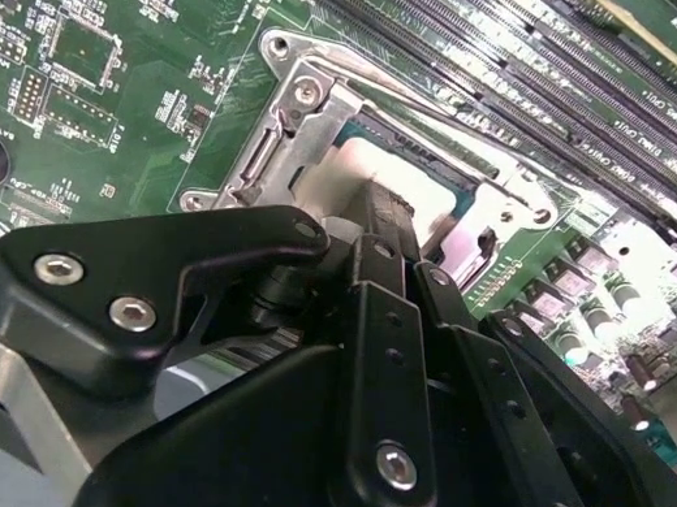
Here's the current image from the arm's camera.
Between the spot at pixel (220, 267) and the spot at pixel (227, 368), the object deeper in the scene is the spot at pixel (227, 368).
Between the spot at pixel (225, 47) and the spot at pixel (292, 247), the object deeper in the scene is the spot at pixel (225, 47).
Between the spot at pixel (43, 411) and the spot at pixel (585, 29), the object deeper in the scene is the spot at pixel (585, 29).
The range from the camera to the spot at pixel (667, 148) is 14.8 cm.
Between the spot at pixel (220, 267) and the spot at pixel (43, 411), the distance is 3.6 cm.
